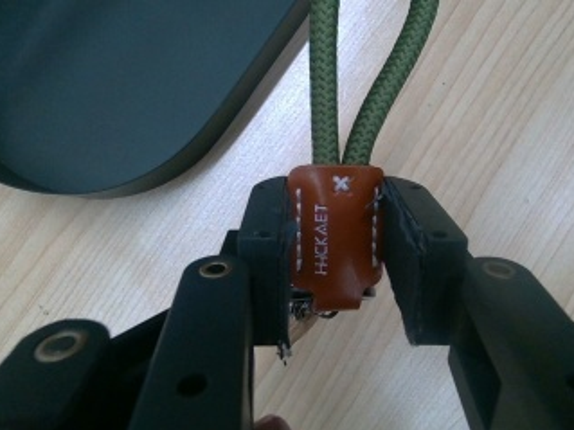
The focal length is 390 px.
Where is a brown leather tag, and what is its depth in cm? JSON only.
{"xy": [333, 191], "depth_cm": 9.6}
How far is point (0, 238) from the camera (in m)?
0.196
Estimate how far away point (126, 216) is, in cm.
19.8
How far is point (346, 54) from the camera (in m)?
0.204
